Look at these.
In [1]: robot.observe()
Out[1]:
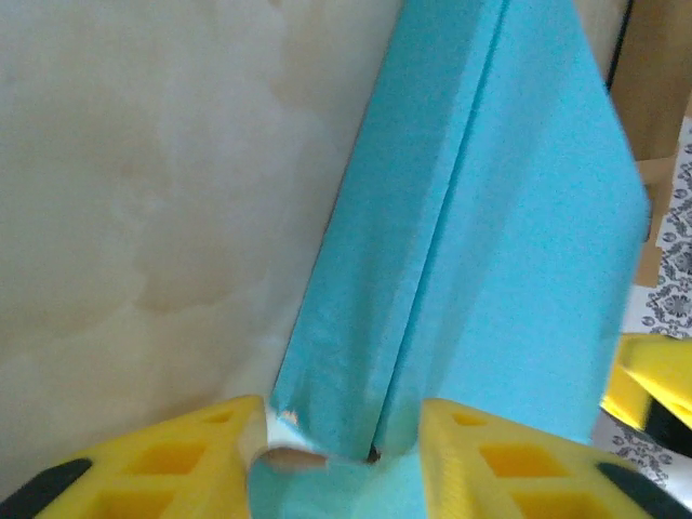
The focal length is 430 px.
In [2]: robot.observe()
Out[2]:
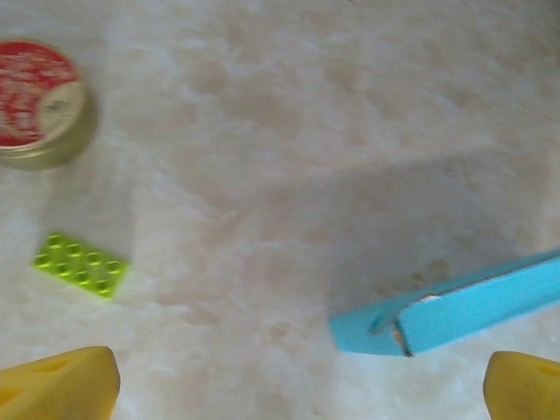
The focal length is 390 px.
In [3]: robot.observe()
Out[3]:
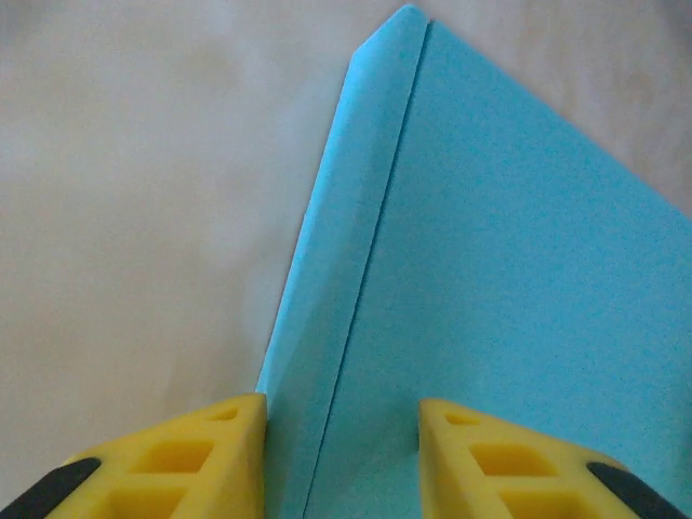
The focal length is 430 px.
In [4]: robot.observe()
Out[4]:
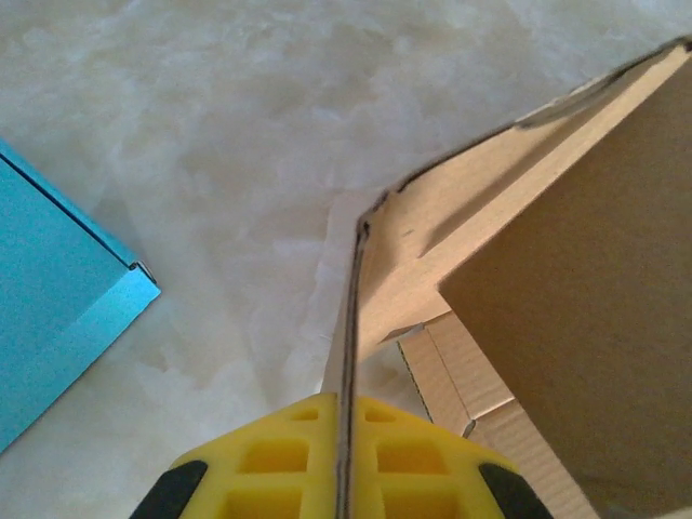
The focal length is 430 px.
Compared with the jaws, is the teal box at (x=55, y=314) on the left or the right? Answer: left
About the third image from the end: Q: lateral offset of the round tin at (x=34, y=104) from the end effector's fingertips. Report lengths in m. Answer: 0.202 meters left
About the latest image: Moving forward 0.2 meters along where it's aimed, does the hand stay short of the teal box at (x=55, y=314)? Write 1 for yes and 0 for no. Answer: 0
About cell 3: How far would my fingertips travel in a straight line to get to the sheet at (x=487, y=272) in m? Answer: 0.049 meters
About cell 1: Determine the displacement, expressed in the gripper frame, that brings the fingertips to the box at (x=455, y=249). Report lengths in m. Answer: 0.026 meters right; 0.032 meters up; 0.020 meters forward
